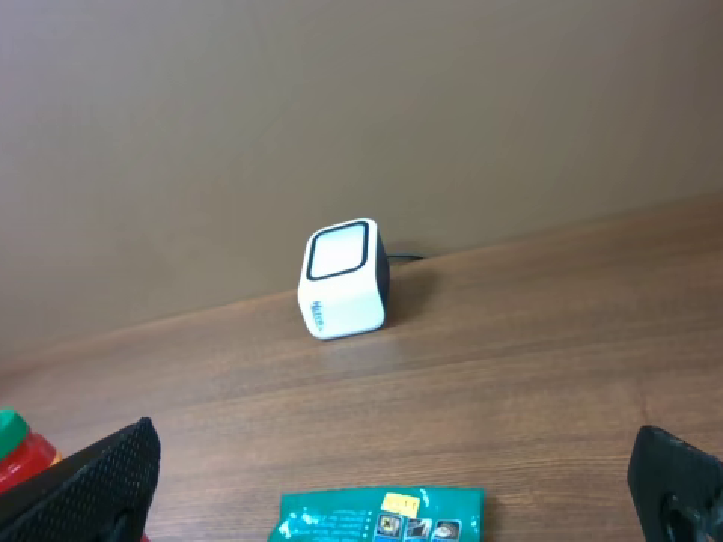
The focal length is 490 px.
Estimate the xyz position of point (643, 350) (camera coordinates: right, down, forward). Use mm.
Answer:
(213, 60, 353)

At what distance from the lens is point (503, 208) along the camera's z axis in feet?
1.923

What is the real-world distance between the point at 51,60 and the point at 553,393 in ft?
2.211

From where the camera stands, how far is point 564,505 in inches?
10.64

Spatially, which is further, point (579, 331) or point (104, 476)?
point (579, 331)

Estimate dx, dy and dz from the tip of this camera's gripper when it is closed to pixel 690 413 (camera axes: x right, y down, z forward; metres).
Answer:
(0.201, 0.055, 0.197)

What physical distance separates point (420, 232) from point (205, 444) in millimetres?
345

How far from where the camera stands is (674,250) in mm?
454

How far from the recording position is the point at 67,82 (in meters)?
0.623

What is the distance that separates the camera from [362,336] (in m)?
0.517

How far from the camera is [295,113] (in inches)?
22.96

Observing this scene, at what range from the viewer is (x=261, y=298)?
71.0cm

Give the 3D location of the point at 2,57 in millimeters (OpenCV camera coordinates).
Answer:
(-439, -262, 625)

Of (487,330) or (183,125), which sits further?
(183,125)

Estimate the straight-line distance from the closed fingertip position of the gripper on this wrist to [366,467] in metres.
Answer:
0.278

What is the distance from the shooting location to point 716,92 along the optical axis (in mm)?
480

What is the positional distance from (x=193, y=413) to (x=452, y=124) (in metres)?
0.415

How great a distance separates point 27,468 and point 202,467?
17.5 cm

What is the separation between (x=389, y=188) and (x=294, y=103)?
150mm

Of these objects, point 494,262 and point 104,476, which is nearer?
point 104,476

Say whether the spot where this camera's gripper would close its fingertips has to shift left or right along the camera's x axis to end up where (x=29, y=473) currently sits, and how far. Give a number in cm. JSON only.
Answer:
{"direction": "left", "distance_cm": 17.6}

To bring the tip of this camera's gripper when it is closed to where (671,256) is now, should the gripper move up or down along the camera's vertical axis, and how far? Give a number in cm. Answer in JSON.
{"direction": "up", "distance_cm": 4.8}

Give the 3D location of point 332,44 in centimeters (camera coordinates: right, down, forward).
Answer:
(-3.1, -24.9, 53.8)

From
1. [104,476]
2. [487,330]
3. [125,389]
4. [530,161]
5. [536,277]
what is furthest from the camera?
[125,389]

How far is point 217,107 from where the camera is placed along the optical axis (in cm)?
60.0

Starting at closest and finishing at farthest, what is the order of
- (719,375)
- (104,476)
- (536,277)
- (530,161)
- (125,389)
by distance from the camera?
(104,476) < (719,375) < (536,277) < (530,161) < (125,389)

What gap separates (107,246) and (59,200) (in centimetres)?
8.6
